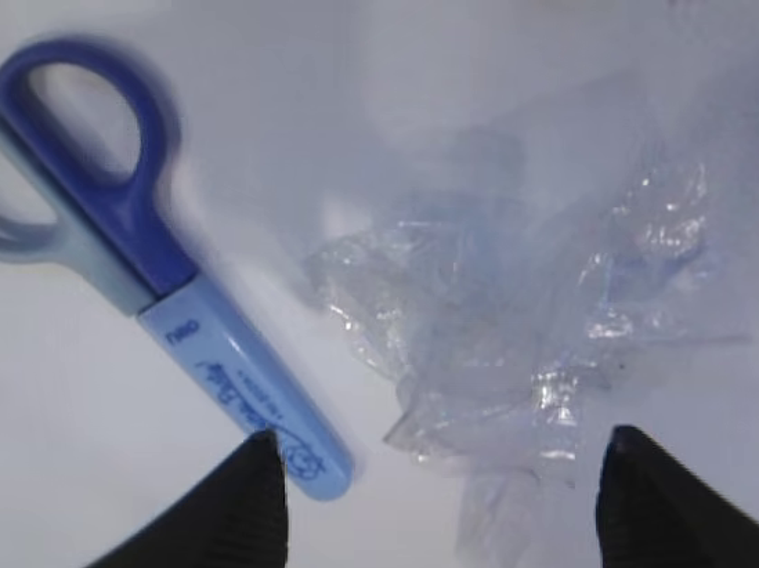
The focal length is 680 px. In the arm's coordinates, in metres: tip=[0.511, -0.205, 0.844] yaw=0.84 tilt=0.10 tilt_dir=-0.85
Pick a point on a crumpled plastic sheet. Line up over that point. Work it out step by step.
Crumpled plastic sheet: pixel (512, 375)
Spot straight below the gripper: (437, 308)
Offset right in the picture: about 0.019 m
Offset up in the picture: about -0.019 m
Picture right, in the arm's axes = (cos(yaw), sin(yaw)) = (cos(0.84), sin(0.84)) = (0.667, 0.745)
Picture up, in the arm's axes = (-sin(yaw), cos(yaw)) = (-0.745, 0.667)
Move = offset right * picture right + offset up * picture up = 0.019 * (0.667, 0.745) + (-0.019) * (-0.745, 0.667) = (0.027, 0.001) m
Target = tip + move = (0.511, -0.205) + (0.027, 0.001) = (0.538, -0.204) m
Length of the move = sqrt(0.027^2 + 0.001^2) = 0.027 m
Lined up before the move (within 0.02 m)? 0.027 >= 0.02, so no
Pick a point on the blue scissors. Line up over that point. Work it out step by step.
Blue scissors: pixel (167, 306)
Spot straight below the gripper: (437, 308)
Offset right in the picture: about -0.061 m
Offset up in the picture: about 0.003 m
Picture right, in the arm's axes = (cos(yaw), sin(yaw)) = (cos(0.84), sin(0.84)) = (0.667, 0.745)
Picture up, in the arm's axes = (-sin(yaw), cos(yaw)) = (-0.745, 0.667)
Move = offset right * picture right + offset up * picture up = -0.061 * (0.667, 0.745) + 0.003 * (-0.745, 0.667) = (-0.043, -0.043) m
Target = tip + move = (0.511, -0.205) + (-0.043, -0.043) = (0.468, -0.248) m
Length of the move = sqrt((-0.043)^2 + (-0.043)^2) = 0.061 m
Lined up before the move (within 0.02 m)? 0.061 >= 0.02, so no
